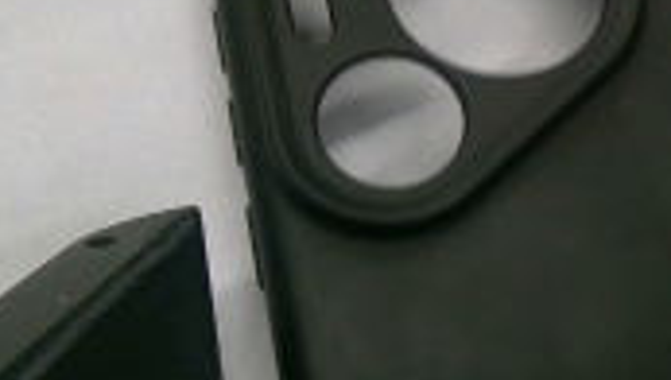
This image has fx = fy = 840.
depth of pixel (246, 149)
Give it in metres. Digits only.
0.110

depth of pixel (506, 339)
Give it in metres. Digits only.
0.094

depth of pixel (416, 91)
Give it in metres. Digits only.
0.115

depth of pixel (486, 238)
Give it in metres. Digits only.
0.099

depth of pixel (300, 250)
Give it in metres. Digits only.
0.100

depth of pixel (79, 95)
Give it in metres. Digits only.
0.122

